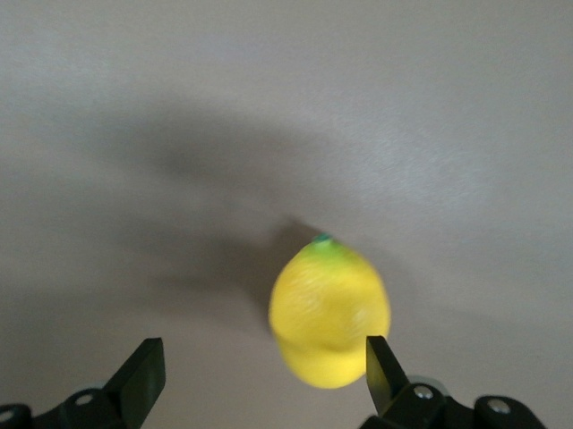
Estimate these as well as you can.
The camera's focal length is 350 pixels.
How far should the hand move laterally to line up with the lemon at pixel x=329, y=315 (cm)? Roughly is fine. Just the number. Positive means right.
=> 3
